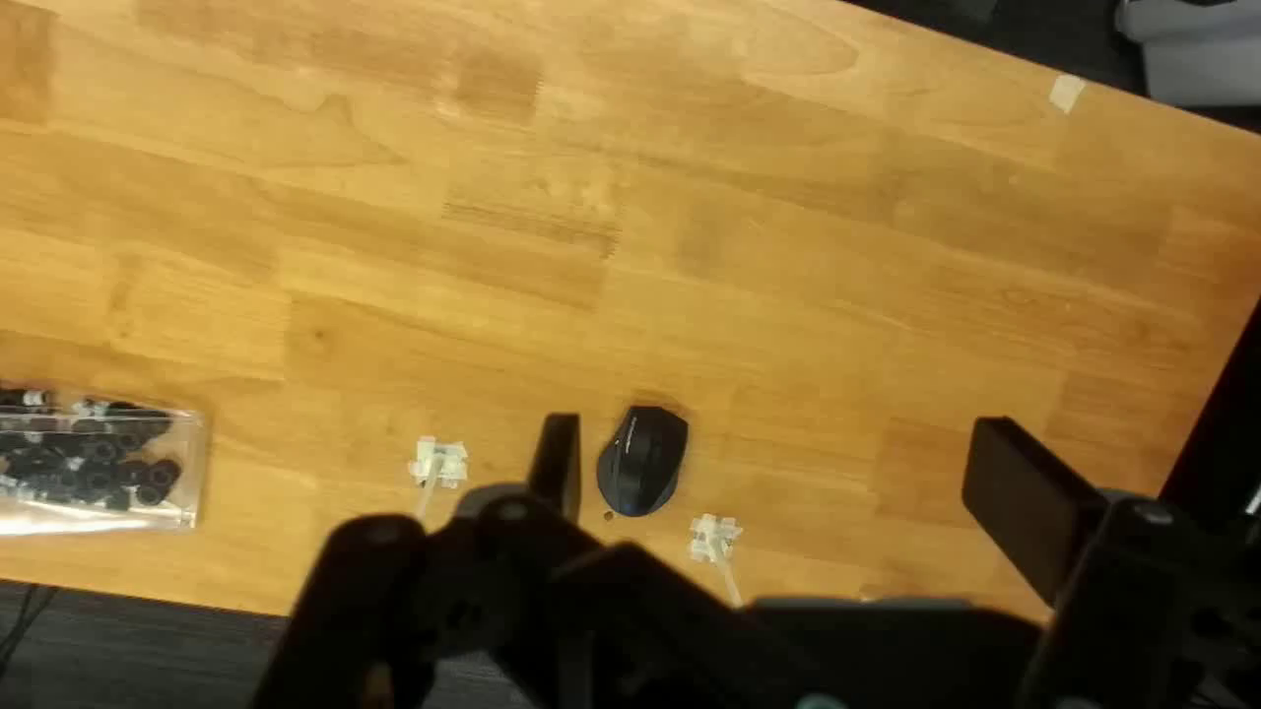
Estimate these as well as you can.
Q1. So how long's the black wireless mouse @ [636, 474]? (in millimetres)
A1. 99mm

